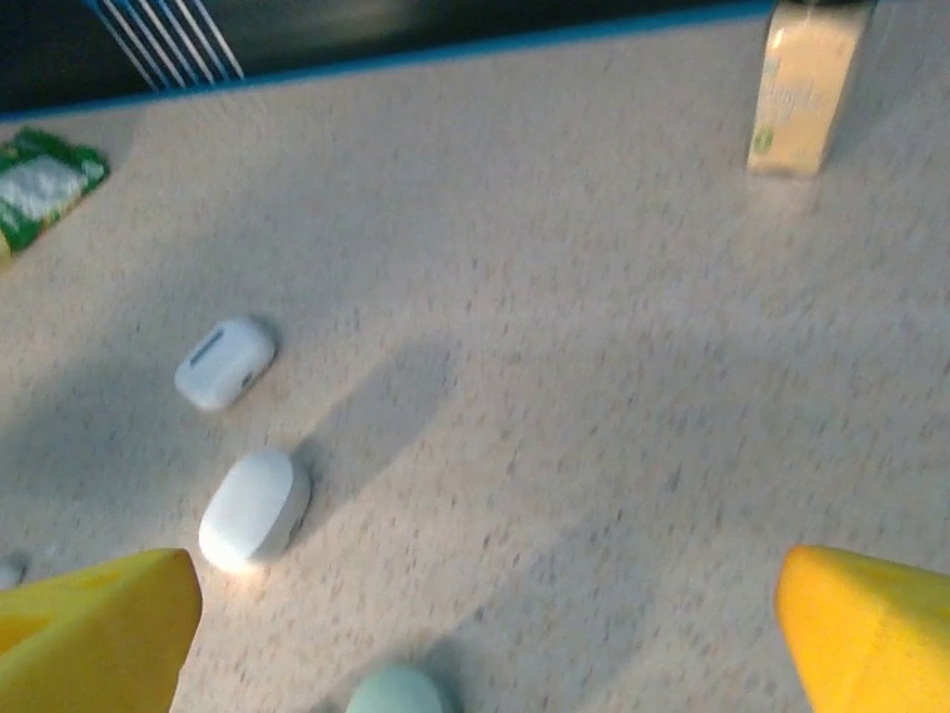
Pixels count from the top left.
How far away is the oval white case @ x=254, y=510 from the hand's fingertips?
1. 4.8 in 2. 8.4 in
2.
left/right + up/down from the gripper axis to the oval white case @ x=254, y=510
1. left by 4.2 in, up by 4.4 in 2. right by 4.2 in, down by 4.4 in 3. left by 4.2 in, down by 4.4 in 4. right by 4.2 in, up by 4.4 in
3.
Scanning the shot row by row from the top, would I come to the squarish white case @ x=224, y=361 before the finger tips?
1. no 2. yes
2.
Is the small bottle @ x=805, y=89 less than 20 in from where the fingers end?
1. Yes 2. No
1.
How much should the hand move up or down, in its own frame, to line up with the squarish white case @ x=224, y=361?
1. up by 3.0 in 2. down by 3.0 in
2.
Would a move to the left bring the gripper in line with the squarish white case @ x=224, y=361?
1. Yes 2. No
1.
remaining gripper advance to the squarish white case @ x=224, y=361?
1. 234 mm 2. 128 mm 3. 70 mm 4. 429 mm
1.
